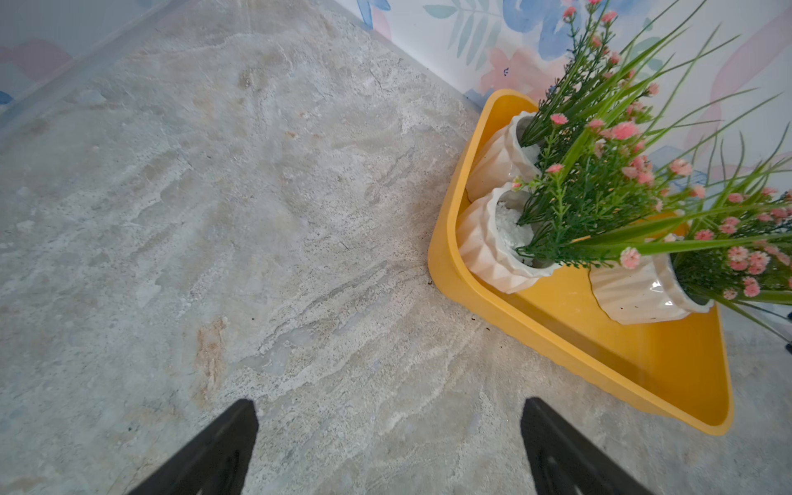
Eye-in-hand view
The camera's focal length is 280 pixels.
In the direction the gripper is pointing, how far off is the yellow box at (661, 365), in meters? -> 0.184 meters.
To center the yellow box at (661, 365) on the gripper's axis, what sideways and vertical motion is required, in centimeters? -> Right 33.7 centimeters / down 18.4 centimeters.
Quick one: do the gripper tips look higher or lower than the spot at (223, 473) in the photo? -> Higher.
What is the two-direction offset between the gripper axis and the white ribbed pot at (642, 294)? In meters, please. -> Right 0.282 meters / down 0.092 meters.
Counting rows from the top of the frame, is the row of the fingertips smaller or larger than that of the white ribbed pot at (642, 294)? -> Larger.
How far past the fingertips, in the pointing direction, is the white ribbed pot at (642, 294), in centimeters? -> 19.4 centimeters.
